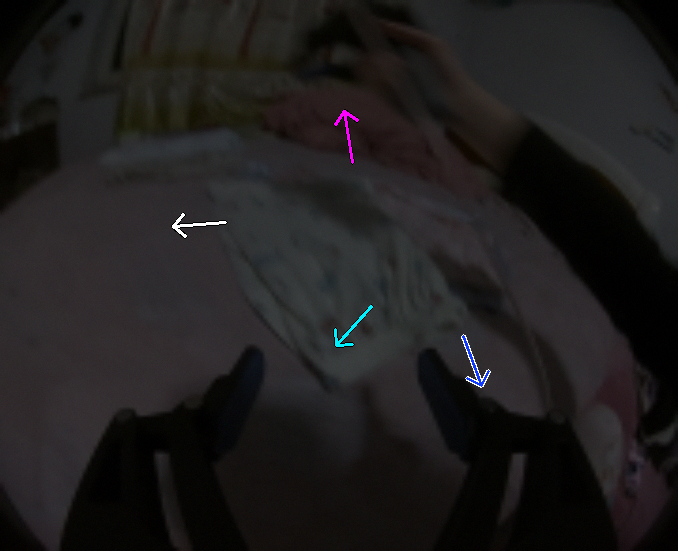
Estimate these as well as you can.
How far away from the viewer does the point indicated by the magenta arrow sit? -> 35.5 inches
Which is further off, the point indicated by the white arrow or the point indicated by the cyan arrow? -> The point indicated by the white arrow
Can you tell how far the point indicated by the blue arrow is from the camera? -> 7.2 inches
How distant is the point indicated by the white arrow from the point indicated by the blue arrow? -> 15.2 inches
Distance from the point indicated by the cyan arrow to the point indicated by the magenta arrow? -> 40.7 inches
